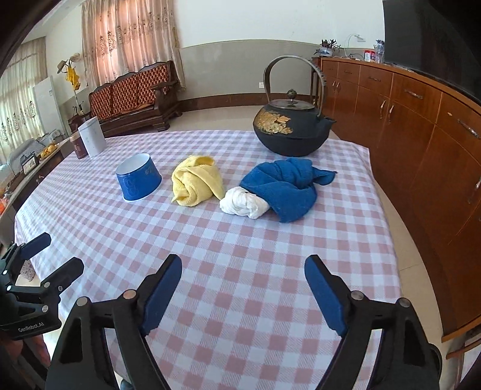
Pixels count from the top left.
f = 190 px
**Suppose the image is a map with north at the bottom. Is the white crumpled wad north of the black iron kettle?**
yes

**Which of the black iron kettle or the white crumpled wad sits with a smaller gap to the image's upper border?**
the black iron kettle

